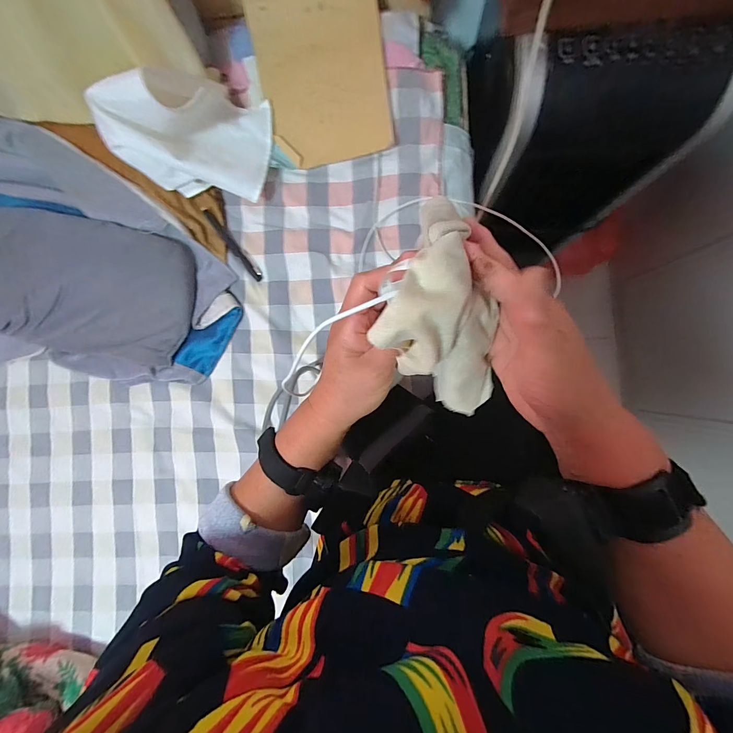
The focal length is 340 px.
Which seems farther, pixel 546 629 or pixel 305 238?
pixel 305 238

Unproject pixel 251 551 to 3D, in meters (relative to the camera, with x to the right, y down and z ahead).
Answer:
(-0.096, 0.155, 0.288)

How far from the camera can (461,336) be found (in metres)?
0.232

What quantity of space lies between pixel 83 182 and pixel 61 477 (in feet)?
1.487

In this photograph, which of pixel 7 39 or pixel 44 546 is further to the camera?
pixel 44 546

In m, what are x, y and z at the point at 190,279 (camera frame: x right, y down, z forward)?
(-0.270, -0.134, 0.530)

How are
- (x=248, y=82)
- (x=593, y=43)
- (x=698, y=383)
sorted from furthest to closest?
1. (x=698, y=383)
2. (x=248, y=82)
3. (x=593, y=43)

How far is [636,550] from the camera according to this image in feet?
0.710

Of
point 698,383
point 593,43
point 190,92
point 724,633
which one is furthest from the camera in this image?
point 698,383

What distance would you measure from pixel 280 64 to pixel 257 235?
0.807ft

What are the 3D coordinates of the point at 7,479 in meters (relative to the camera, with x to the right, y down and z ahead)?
(-0.573, 0.179, 0.549)

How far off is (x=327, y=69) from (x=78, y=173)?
0.396 m

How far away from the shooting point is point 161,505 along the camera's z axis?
1.753 ft

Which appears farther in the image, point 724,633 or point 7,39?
point 7,39

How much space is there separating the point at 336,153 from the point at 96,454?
59.7cm

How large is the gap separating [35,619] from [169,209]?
660 millimetres

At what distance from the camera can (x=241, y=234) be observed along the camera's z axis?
0.538 metres

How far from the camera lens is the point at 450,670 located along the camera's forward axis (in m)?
0.167

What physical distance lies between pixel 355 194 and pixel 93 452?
0.574 meters

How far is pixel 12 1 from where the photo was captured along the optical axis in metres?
0.380

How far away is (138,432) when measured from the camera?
1.801 ft

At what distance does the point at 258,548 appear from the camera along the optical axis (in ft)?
0.948

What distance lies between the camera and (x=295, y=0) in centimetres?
49.7
